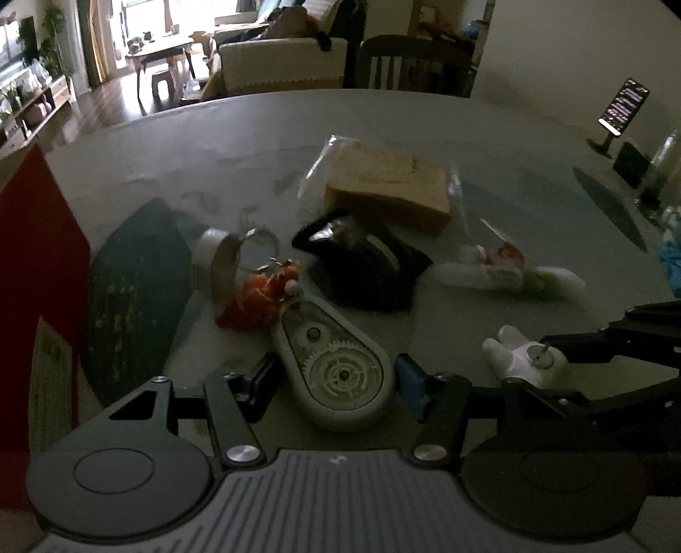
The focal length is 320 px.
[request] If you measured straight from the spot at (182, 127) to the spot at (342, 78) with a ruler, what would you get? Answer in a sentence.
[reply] I get 1.60 m.
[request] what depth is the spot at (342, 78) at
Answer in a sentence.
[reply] The depth is 1.56 m.
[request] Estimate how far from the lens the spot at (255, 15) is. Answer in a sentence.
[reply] Its depth is about 2.94 m.
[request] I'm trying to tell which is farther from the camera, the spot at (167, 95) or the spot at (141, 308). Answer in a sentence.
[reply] The spot at (167, 95) is the more distant one.
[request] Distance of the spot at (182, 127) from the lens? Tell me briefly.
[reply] Looks like 0.33 m.
